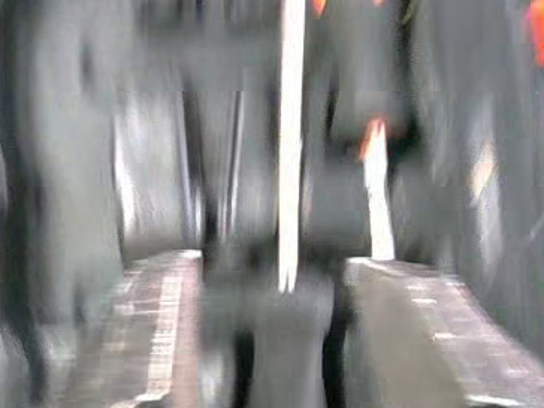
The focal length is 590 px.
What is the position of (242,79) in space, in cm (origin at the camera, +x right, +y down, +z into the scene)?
(-0.8, -3.3, 15.9)

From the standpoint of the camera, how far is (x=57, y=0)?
6.71 inches

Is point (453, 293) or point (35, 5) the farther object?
point (35, 5)

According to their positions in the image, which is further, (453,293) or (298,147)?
(298,147)

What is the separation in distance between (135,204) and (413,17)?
0.09 metres

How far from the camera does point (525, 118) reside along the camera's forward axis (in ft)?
0.47

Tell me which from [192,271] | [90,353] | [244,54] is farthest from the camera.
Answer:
[244,54]

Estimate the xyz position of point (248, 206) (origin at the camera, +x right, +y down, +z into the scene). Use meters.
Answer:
(-0.005, 0.001, 0.135)

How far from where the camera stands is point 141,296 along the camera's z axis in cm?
7.2

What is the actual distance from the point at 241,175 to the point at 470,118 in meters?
0.06

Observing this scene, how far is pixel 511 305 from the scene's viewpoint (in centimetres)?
13.2

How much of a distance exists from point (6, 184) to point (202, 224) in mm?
47

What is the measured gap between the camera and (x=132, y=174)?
11.8cm

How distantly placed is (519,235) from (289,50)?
0.243 ft

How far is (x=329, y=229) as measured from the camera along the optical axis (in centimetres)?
14.3

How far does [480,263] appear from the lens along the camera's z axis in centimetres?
13.4

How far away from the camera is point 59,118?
5.33 inches

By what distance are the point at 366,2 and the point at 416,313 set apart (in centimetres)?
10.3

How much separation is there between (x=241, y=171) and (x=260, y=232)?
0.081 feet

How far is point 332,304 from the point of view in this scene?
0.11m

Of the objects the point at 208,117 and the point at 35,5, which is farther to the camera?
the point at 35,5

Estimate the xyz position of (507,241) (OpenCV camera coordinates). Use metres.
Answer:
(0.053, 0.009, 0.135)

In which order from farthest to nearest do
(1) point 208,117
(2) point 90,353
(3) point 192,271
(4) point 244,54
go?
(4) point 244,54 → (1) point 208,117 → (3) point 192,271 → (2) point 90,353
